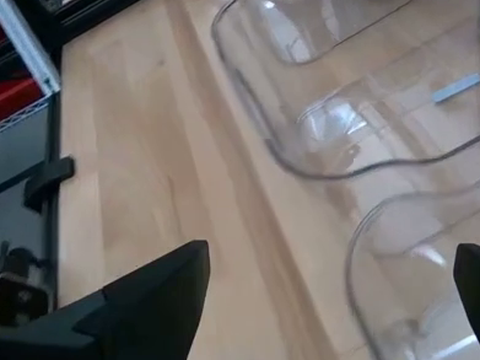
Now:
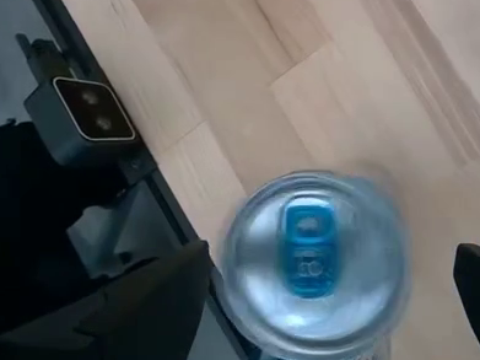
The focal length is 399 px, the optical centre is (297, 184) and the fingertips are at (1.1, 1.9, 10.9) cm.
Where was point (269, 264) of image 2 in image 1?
out of view
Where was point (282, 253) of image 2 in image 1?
out of view
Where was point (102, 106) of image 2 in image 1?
[29, 304]
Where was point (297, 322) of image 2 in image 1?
out of view
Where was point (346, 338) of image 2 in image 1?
out of view
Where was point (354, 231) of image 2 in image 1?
out of view
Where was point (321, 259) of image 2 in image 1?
out of view
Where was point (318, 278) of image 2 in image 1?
out of view
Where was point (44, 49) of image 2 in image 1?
[14, 255]
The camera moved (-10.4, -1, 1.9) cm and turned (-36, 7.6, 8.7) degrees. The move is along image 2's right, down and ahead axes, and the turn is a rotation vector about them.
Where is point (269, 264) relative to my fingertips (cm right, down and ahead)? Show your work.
Same point in image 1: out of view, so can't triangulate
Depth ≈ 12.6 cm
Right of the camera = (x − centre x) × depth / focal length = (269 − 297) × 12.6 / 399 = -0.9 cm
Down from the camera = (y − centre y) × depth / focal length = (264 − 184) × 12.6 / 399 = 2.5 cm
Offset = (right, down, depth) − fingertips = (-0.9, 2.5, 12.6) − (1.1, 1.9, 10.9) = (-2.0, 0.6, 1.7) cm
If I closed now, would that point be between the fingertips? maybe
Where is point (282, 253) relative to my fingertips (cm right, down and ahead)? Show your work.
Same point in image 1: out of view, so can't triangulate
Depth ≈ 12.4 cm
Right of the camera = (x − centre x) × depth / focal length = (282 − 297) × 12.4 / 399 = -0.5 cm
Down from the camera = (y − centre y) × depth / focal length = (253 − 184) × 12.4 / 399 = 2.1 cm
Offset = (right, down, depth) − fingertips = (-0.5, 2.1, 12.4) − (1.1, 1.9, 10.9) = (-1.6, 0.2, 1.5) cm
If I closed now, would that point be between the fingertips? maybe
